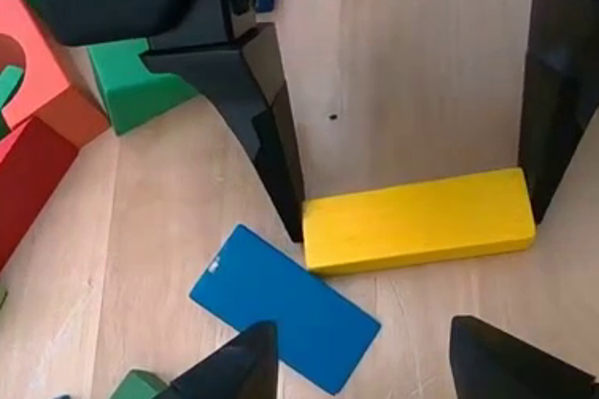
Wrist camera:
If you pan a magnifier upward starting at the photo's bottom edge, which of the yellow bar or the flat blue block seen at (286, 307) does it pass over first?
the flat blue block
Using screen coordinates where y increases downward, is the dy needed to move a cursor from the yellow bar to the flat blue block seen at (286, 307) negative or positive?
positive
